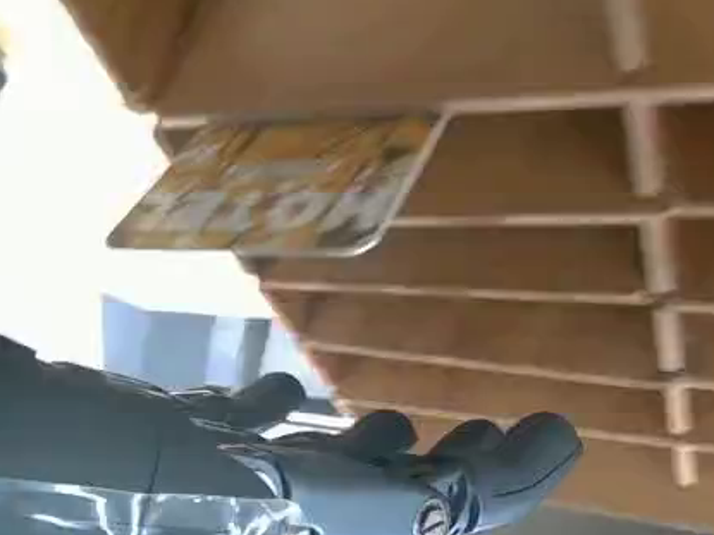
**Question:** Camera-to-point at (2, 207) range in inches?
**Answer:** 21.1

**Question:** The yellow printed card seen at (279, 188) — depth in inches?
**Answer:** 4.8

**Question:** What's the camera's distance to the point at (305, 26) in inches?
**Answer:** 5.7

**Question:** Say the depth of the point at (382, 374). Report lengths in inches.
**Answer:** 8.5

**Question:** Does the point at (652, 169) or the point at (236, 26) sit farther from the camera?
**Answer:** point at (236, 26)

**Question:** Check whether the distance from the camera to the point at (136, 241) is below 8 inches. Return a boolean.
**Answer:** true

